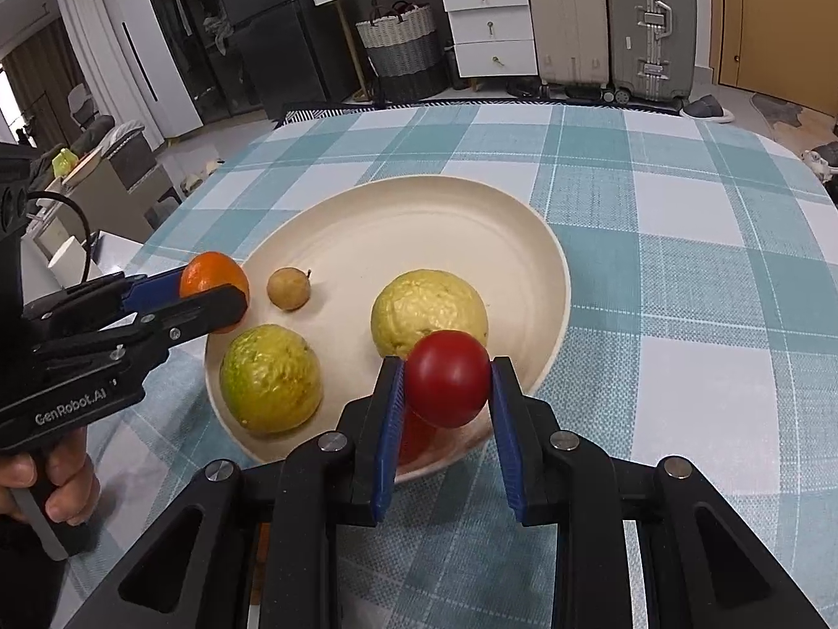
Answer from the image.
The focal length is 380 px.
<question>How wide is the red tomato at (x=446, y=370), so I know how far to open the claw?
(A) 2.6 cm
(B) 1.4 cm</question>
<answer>A</answer>
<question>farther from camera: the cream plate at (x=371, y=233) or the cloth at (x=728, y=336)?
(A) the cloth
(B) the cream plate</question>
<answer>B</answer>
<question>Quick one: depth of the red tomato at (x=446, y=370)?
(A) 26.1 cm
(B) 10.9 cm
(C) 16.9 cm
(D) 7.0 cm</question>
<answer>B</answer>
